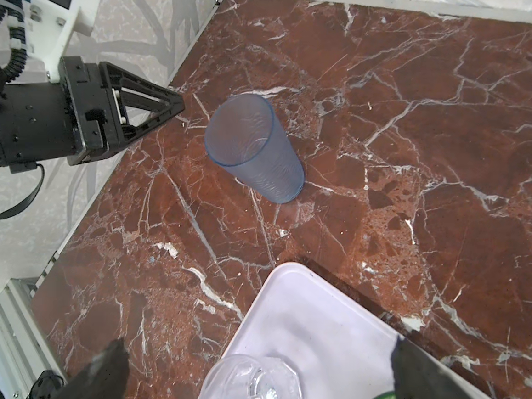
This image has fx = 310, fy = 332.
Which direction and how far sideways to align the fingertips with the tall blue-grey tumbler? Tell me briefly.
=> 0.4 inches right, roughly.
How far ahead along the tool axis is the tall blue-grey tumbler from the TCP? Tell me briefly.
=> That'd be 9.2 inches.
